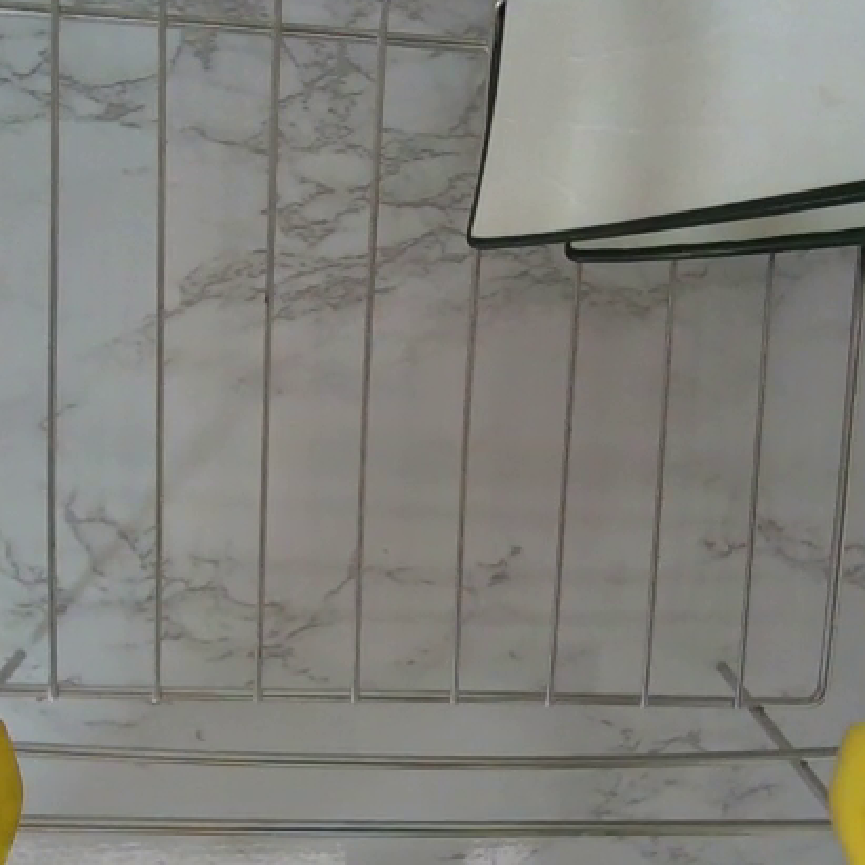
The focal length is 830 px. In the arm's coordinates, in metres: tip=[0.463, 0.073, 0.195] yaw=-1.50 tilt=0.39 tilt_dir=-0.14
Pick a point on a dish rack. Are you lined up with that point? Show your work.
Dish rack: pixel (165, 19)
Going straight down, the gripper lands at: (381, 526)
Offset right in the picture ≈ -0.066 m
Offset up in the picture ≈ 0.157 m
Picture right, in the arm's axes = (cos(yaw), sin(yaw)) = (cos(-1.50), sin(-1.50)) = (0.071, -0.997)
Picture up, in the arm's axes = (-sin(yaw), cos(yaw)) = (0.997, 0.071)
Move = offset right · picture right + offset up · picture up = -0.066 · (0.071, -0.997) + 0.157 · (0.997, 0.071) = (0.152, 0.077) m
Goal = tip + move = (0.463, 0.073) + (0.152, 0.077) = (0.615, 0.150) m
Length of the move = √(0.152² + 0.077²) = 0.170 m
Lined up (within 0.02 m)? 0.170 ≥ 0.02, so no
